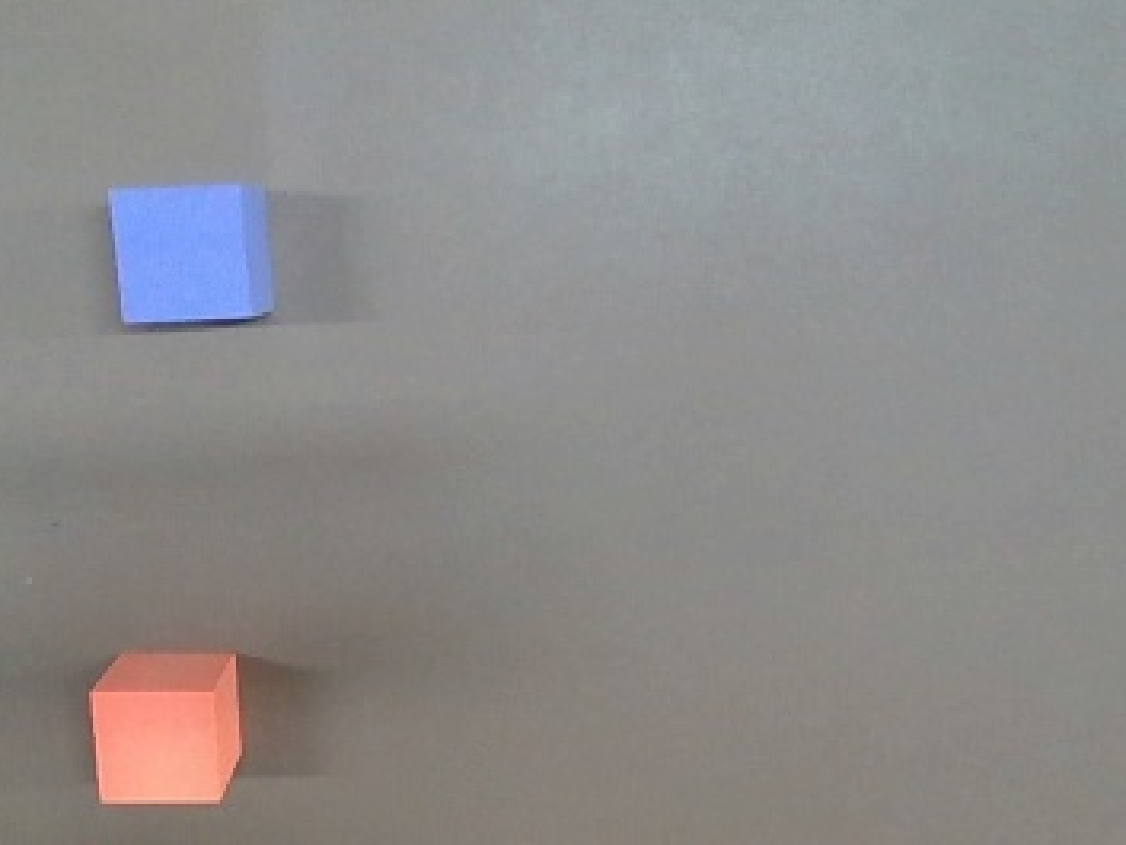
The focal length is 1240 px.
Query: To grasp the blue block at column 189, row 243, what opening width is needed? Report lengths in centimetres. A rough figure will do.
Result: 7 centimetres
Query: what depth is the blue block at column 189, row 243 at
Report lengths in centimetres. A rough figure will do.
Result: 56 centimetres
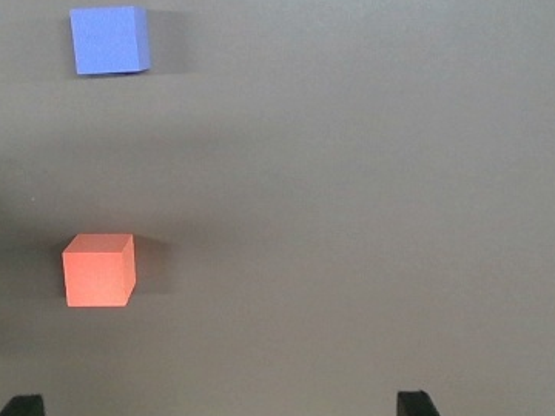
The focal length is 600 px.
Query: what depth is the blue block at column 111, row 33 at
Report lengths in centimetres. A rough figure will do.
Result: 56 centimetres
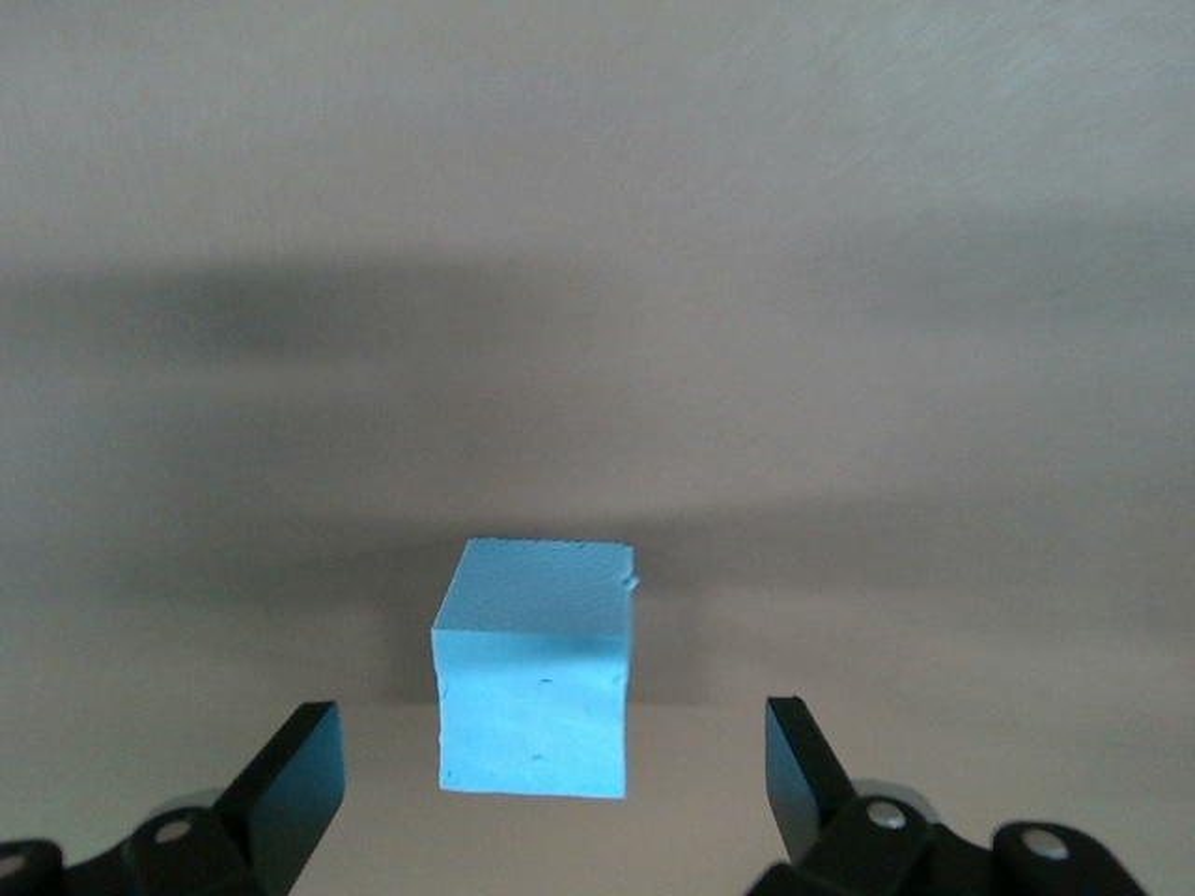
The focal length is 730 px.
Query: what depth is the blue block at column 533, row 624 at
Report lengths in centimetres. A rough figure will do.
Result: 21 centimetres
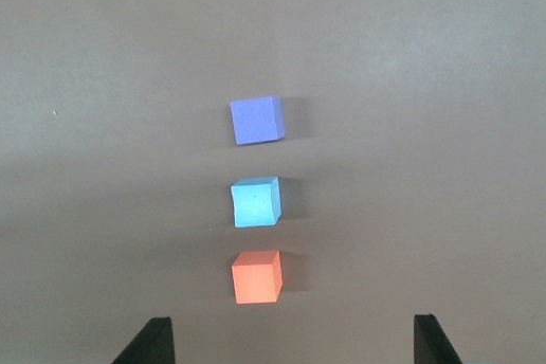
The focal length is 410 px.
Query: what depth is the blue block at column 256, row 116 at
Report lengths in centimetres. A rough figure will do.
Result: 57 centimetres
